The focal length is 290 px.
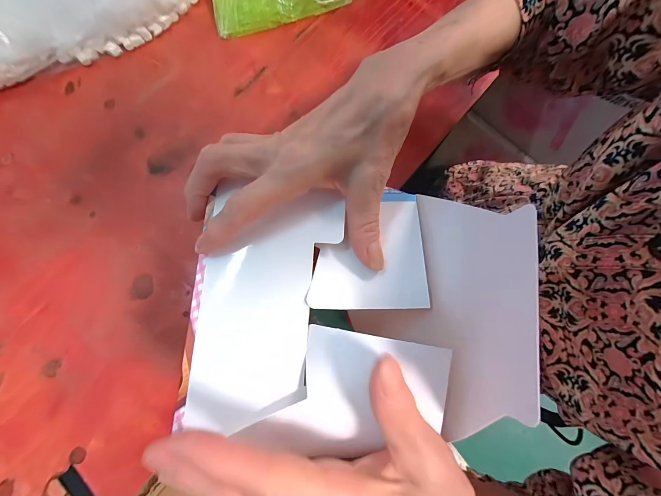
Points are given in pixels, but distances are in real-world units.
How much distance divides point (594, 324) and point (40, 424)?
0.524m

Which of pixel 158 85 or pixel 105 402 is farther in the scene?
pixel 158 85

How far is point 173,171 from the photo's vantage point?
337 millimetres

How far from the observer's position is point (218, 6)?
0.366m

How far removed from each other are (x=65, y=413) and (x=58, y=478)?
6.0cm

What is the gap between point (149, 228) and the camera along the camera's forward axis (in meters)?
0.331

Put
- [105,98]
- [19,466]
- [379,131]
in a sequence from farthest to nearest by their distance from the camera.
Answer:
[105,98]
[19,466]
[379,131]

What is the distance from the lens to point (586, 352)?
233mm

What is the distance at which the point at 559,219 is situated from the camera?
0.893 ft

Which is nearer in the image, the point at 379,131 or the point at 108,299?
the point at 379,131

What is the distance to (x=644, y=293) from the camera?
193 millimetres

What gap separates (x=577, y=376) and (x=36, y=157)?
23.92 inches

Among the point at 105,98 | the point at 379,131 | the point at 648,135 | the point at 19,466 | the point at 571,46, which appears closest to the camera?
the point at 379,131

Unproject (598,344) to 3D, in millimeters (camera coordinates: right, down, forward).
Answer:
(211, 76, 225)

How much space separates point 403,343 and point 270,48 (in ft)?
1.307

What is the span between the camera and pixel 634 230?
0.664 ft

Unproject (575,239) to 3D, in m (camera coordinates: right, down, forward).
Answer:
(0.195, -0.007, 0.228)

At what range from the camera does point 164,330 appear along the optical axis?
31.1 centimetres

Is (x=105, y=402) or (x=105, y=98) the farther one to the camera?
(x=105, y=98)

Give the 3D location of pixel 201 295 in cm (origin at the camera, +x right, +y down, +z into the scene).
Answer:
(-7.7, 2.8, 17.0)

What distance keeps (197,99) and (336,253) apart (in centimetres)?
30.6

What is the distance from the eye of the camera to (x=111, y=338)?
30.9 centimetres

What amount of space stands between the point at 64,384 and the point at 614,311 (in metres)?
0.508
